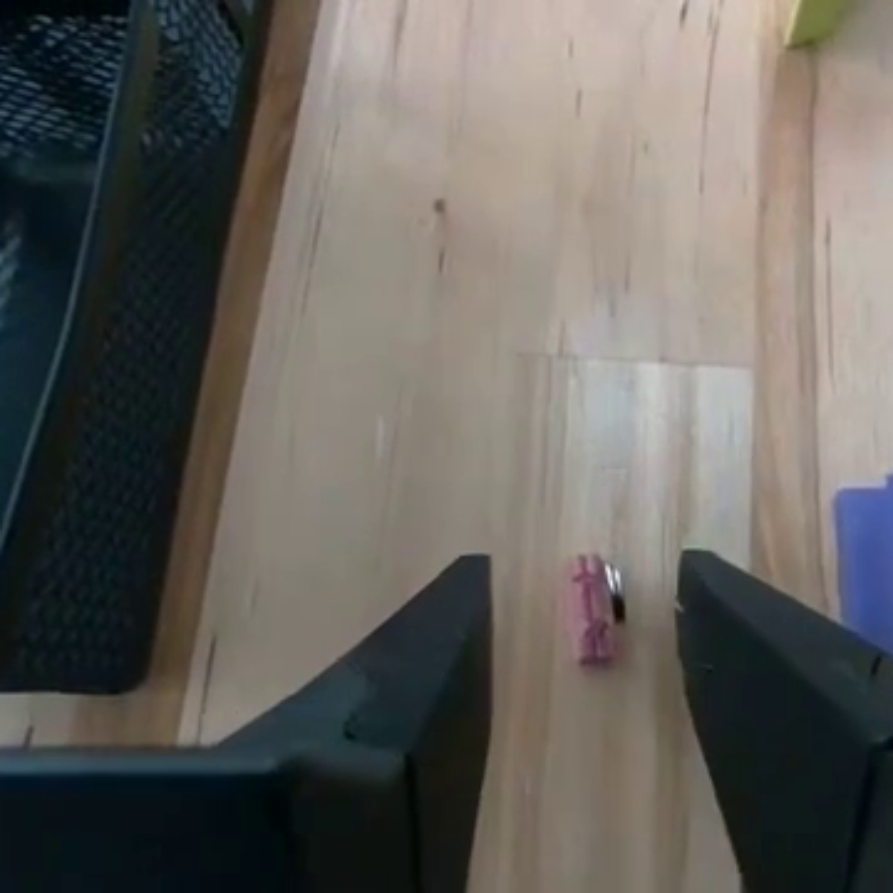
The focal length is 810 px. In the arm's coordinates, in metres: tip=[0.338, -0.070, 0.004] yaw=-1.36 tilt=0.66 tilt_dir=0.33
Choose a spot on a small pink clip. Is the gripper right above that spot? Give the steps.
Small pink clip: at (591, 611)
Going straight down, the gripper lands at: (599, 607)
Offset right in the image ≈ -0.001 m
Offset up in the image ≈ 0.000 m
Image right, in the arm's axes = (cos(yaw), sin(yaw)) = (cos(-1.36), sin(-1.36)) = (0.209, -0.978)
Image up, in the arm's axes = (-sin(yaw), cos(yaw)) = (0.978, 0.209)
Move = offset right × image right + offset up × image up = -0.001 × (0.209, -0.978) + 0.000 × (0.978, 0.209) = (0.000, 0.001) m
Goal = tip + move = (0.338, -0.070) + (0.000, 0.001) = (0.338, -0.069) m
Length of the move = √(0.000² + 0.001²) = 0.001 m
Lined up (within 0.02 m)? 0.001 < 0.02, so yes
